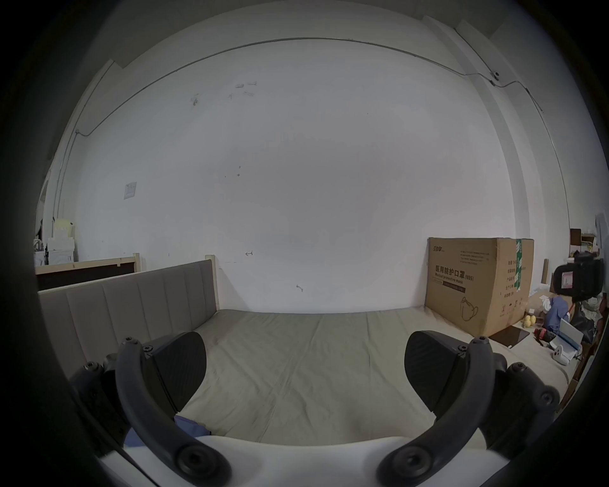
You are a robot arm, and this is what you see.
What depth does the camera see the surface at <334, 200> at? (Unit: centimeters) A rough figure will do.
Answer: 112
Checking: how far is the surface at <318, 226> from the surface at <334, 200>? (Unit: centimeters) A rough figure will do.
Answer: 20
Please verify whether the lens is less than 200 cm from the surface at <318, 226>.
Answer: Yes
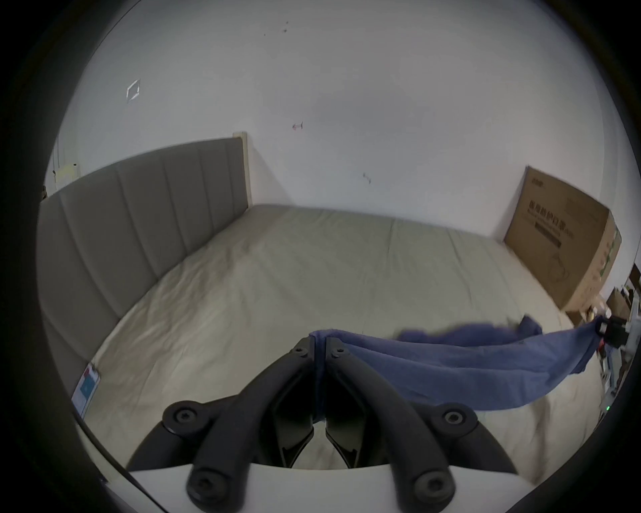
What depth does the camera see the surface at <434, 214> at? (Unit: centimeters) A rough figure will do.
Answer: 83
Checking: how far is the surface at <364, 138> from the surface at <275, 378>? (Unit: centimeters) A rough figure will do.
Answer: 88
Please verify whether the lens is less than 30 cm from the surface at <203, 294>.
Answer: No
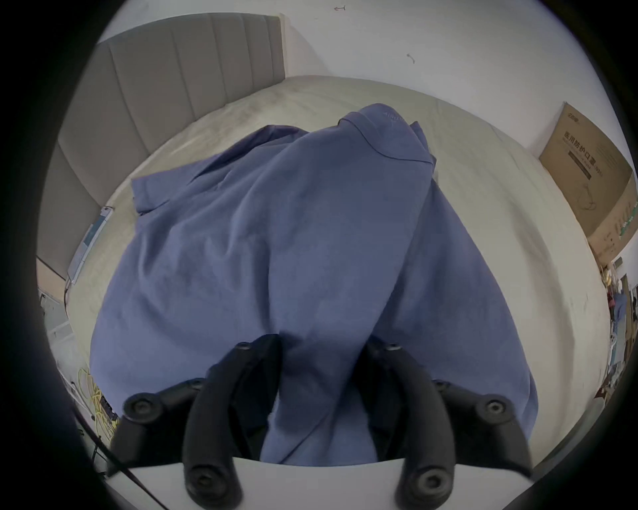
What depth does the camera see the surface at <266, 270> at? (Unit: centimeters) A rough figure will do.
Answer: 15
Checking: how far is the surface at <328, 255> from the surface at <255, 281>? (Unit: centimeters) A rough figure will do.
Answer: 6
Please verify whether the lens is less than 50 cm from the surface at <265, 152>.
Answer: Yes
